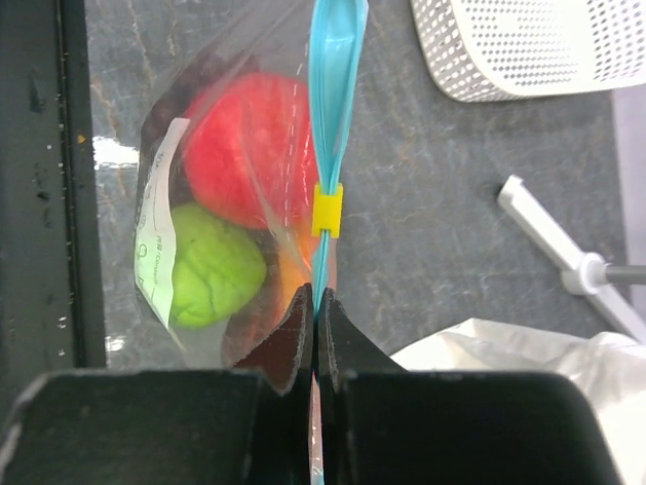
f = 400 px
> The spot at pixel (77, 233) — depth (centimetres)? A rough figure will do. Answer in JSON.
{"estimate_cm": 31}
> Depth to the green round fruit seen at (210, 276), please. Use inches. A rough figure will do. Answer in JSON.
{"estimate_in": 8}
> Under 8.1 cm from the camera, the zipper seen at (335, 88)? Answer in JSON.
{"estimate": false}
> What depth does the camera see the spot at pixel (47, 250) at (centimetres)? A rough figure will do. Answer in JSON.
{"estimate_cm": 30}
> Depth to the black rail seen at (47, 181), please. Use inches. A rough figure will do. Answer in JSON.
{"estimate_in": 12}
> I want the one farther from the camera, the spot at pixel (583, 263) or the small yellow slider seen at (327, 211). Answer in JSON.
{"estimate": "spot at pixel (583, 263)"}
